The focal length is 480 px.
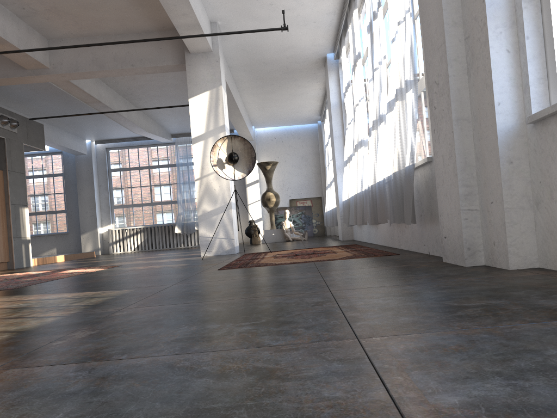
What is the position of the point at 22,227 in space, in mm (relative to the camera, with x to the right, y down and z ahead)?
(-5942, 165, 10334)

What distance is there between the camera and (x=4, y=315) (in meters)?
2.68

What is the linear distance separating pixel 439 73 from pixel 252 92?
9756 millimetres

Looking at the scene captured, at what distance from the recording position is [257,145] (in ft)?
56.2

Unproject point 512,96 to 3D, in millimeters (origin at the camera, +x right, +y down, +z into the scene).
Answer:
(1251, -720, 2822)

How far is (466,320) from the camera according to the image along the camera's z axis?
1576mm

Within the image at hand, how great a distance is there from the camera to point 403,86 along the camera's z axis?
4560mm

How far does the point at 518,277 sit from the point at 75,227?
17101 mm

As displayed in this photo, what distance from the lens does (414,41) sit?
4.25 meters

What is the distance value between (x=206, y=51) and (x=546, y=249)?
693cm

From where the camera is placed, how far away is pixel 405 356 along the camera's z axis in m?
1.22

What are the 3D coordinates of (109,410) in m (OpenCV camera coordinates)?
(-0.40, 0.40, 1.01)

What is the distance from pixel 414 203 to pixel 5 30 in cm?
655

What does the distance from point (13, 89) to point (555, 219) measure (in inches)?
459

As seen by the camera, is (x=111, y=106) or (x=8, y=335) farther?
(x=111, y=106)

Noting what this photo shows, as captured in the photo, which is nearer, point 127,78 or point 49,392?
point 49,392

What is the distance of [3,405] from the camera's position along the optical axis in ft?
3.60

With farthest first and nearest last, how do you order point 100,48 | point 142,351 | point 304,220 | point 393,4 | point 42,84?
point 304,220, point 42,84, point 100,48, point 393,4, point 142,351

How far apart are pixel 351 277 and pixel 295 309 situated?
1079mm

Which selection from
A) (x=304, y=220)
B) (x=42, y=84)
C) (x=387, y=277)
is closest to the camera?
(x=387, y=277)

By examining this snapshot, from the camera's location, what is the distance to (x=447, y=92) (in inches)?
128

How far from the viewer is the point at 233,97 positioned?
1106 cm

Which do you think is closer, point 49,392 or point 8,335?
point 49,392
